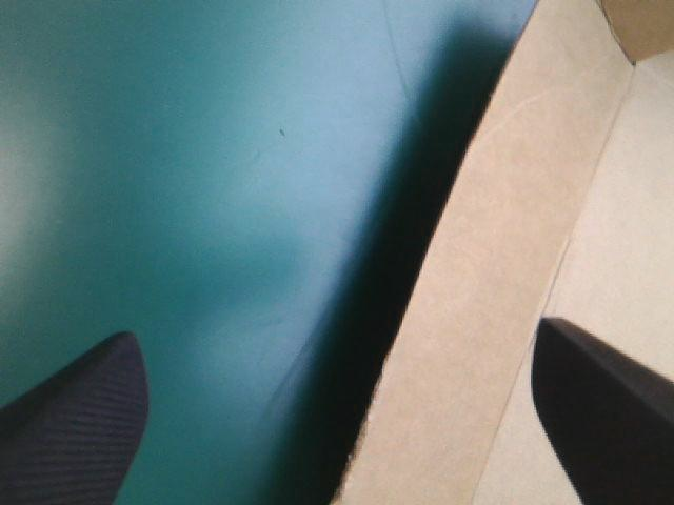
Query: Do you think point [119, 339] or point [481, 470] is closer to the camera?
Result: point [119, 339]
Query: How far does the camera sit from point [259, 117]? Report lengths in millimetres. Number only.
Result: 219
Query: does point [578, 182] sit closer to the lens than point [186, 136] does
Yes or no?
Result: No
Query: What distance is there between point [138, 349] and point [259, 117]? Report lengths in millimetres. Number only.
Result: 126
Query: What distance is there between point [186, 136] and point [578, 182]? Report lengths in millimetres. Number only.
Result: 195
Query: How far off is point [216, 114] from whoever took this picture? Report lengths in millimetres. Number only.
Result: 213
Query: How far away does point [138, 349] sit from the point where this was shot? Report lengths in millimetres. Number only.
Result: 117
